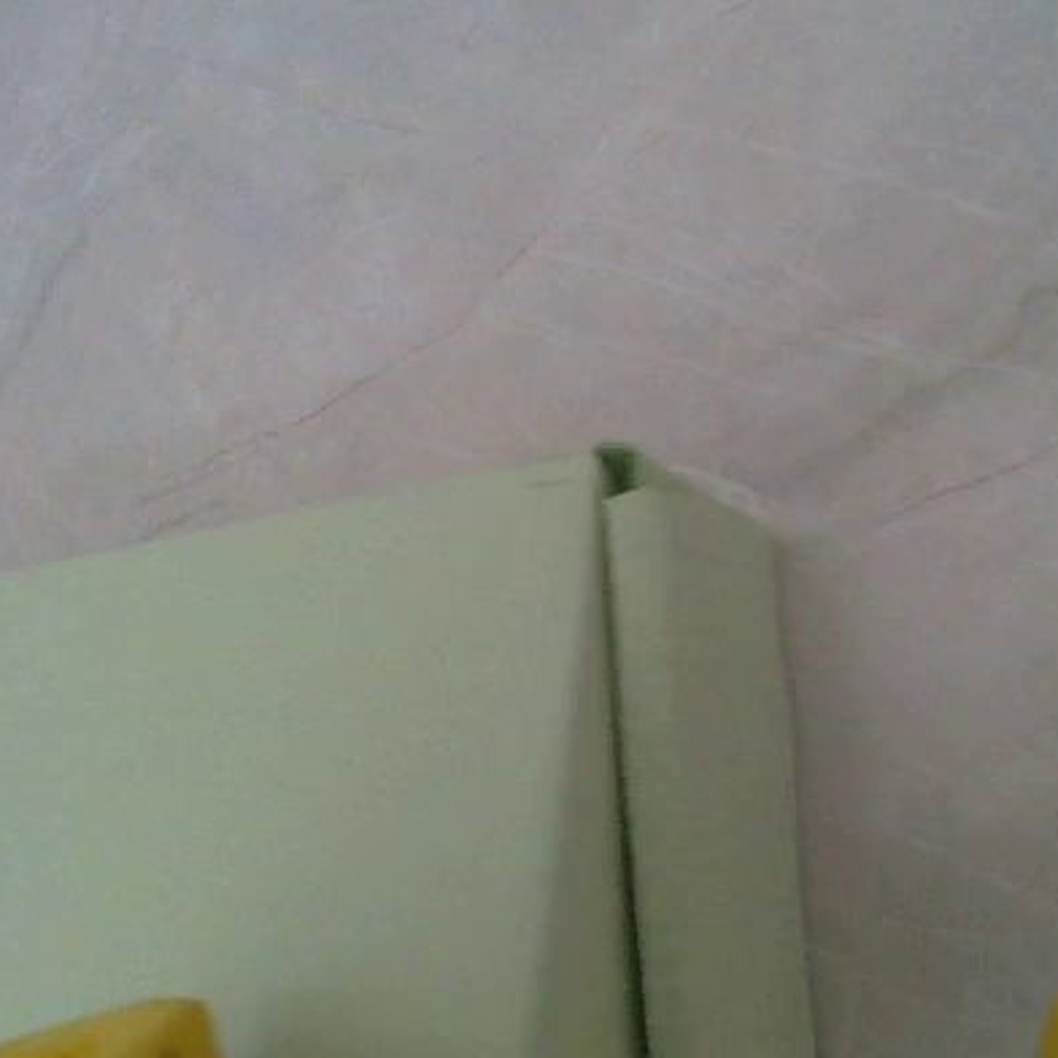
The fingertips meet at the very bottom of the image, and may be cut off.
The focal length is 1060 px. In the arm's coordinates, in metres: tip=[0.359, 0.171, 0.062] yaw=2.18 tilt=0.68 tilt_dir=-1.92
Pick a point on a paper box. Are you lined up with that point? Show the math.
Paper box: at (708, 892)
Where the gripper would land if it went straight down: (670, 1025)
Gap right in the image ≈ 0.002 m
Gap up in the image ≈ 0.012 m
Image right, in the arm's axes = (cos(yaw), sin(yaw)) = (cos(2.18), sin(2.18)) = (-0.572, 0.820)
Image up, in the arm's axes = (-sin(yaw), cos(yaw)) = (-0.820, -0.572)
Move = gap right × image right + gap up × image up = 0.002 × (-0.572, 0.820) + 0.012 × (-0.820, -0.572) = (-0.011, -0.005) m
Goal = tip + move = (0.359, 0.171) + (-0.011, -0.005) = (0.348, 0.166) m
Distance to move = √((-0.011)² + (-0.005)²) = 0.012 m
Lined up (within 0.02 m)? 0.012 < 0.02, so yes
